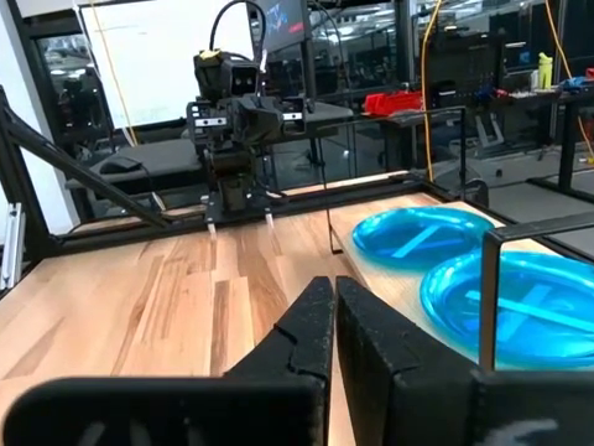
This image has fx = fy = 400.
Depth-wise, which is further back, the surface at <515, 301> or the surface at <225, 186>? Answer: the surface at <225, 186>
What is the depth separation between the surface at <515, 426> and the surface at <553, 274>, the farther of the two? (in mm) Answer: 314 mm
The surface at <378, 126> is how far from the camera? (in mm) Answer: 2790 mm
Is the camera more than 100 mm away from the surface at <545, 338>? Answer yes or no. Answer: yes
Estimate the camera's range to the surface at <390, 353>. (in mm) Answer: 65 mm
